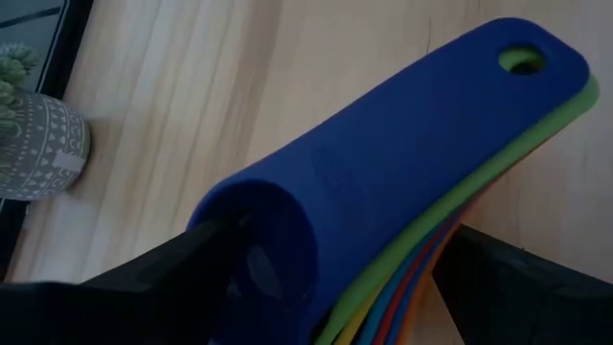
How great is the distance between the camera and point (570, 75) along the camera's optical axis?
0.072m

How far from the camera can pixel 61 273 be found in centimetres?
26.5

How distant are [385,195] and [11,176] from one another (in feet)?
0.932

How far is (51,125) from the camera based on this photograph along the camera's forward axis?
0.245 metres

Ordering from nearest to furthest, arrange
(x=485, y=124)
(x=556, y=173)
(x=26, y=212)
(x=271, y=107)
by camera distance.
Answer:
(x=485, y=124), (x=556, y=173), (x=271, y=107), (x=26, y=212)

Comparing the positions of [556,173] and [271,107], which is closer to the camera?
[556,173]

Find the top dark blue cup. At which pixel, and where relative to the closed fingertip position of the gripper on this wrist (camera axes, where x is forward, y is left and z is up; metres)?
[260, 240], offset (-0.011, 0.025, -0.001)

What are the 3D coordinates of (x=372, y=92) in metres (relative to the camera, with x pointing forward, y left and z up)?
(0.083, -0.017, 0.022)

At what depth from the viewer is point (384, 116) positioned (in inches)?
3.12

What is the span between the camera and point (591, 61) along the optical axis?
12.0 cm

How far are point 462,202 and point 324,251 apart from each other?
0.035 metres

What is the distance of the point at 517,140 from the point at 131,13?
35.0cm

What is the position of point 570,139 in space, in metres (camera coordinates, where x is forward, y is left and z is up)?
(0.118, -0.101, 0.014)

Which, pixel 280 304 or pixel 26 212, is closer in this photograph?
pixel 280 304

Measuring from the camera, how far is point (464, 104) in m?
0.075

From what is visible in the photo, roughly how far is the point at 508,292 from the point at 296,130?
0.433 ft

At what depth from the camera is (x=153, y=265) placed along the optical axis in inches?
2.58

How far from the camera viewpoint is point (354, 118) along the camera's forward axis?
0.082 meters
